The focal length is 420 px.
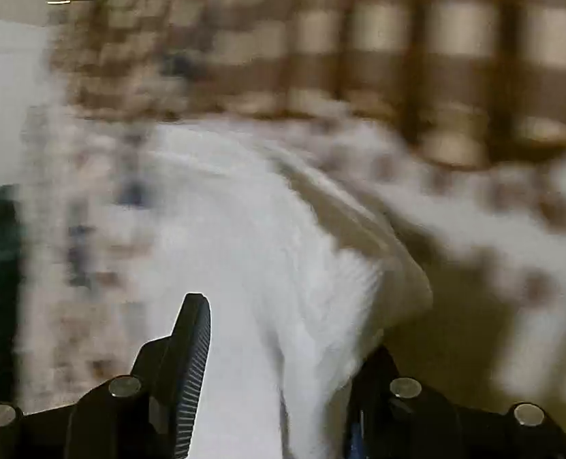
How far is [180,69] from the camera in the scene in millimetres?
225

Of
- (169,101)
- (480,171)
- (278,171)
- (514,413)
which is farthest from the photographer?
(169,101)

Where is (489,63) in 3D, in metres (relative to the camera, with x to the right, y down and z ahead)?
(0.050, -0.039, 0.086)

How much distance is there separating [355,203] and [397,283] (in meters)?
0.034

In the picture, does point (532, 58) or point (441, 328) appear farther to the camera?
point (441, 328)

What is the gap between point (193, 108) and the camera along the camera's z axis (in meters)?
0.212

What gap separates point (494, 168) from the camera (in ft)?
0.319

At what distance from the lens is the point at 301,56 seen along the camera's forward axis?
14.6 centimetres

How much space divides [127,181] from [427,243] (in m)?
0.223

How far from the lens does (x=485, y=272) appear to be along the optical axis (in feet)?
0.328

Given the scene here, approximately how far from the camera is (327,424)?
101 millimetres

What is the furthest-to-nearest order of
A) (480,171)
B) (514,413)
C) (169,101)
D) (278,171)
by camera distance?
(169,101) → (278,171) → (480,171) → (514,413)

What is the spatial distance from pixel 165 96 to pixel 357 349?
0.665 feet

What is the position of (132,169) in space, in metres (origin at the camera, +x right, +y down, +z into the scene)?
(-0.102, -0.040, 0.271)

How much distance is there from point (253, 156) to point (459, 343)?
0.095m

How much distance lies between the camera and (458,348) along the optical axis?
0.104 meters

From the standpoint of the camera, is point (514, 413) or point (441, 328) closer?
point (514, 413)

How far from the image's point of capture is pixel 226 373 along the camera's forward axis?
0.168 m

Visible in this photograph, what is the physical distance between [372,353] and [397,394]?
0.018m

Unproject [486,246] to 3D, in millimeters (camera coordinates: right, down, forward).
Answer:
(53, 5, 100)

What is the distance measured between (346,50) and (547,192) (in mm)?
76

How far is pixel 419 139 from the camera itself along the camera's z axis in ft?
0.364

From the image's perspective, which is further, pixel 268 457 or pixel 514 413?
pixel 268 457
